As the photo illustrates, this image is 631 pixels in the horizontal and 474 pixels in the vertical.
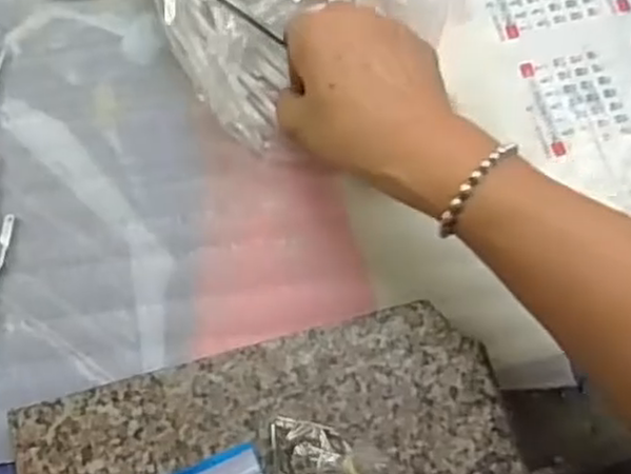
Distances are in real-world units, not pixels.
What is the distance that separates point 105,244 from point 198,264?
2.18 inches

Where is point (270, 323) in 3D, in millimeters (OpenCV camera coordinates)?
(-27, 50, 416)

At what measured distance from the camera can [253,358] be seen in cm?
37.7

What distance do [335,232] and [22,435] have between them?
0.20 meters

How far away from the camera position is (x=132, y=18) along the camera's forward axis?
1.554ft

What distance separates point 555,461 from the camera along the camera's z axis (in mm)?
401

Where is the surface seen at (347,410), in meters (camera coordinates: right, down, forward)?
(0.015, 0.088, 0.371)

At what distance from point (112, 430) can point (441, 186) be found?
0.649 feet

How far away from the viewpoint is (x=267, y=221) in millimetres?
431

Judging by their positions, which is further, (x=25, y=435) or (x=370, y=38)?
(x=370, y=38)

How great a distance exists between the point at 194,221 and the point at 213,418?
0.397ft

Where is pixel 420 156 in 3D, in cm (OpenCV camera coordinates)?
(4.6, -3.5, 35.4)

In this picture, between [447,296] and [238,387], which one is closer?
[238,387]

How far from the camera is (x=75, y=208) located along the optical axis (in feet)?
1.41

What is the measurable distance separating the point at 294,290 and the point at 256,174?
7.1 cm

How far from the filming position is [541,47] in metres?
0.49

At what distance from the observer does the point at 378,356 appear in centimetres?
38.2

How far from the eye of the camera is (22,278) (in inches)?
16.10

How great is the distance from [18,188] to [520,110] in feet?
1.00

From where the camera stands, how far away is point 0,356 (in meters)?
0.40

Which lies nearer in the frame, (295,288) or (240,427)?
(240,427)
